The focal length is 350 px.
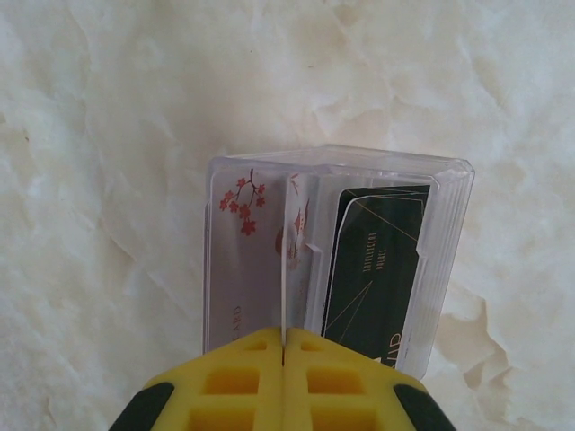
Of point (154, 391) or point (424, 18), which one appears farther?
point (424, 18)

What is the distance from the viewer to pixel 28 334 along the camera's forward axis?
0.260m

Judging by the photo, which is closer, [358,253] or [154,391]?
[154,391]

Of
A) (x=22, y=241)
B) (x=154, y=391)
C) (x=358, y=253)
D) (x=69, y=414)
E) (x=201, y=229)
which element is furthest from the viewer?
(x=69, y=414)

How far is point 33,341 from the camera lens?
0.260 metres

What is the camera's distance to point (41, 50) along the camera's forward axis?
18.9 centimetres

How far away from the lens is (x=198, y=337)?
8.21 inches

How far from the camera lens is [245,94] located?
0.161 meters

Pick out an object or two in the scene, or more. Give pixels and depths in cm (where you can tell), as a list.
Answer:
- clear plastic box (449, 224)
- dark credit card (378, 269): 12.6 cm
- thin pale credit card (284, 269)

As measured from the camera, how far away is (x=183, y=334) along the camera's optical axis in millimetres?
211

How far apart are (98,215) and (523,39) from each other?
220 millimetres

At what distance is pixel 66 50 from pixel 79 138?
0.046 m

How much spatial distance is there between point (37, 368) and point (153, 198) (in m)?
0.187

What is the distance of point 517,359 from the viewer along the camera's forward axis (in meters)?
0.154

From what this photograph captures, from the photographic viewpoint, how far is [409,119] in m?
0.143

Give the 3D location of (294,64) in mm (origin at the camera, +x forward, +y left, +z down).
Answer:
(151, -5, -66)

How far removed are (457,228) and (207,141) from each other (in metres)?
0.121

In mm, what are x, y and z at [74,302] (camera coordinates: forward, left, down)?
(234, 139, 56)
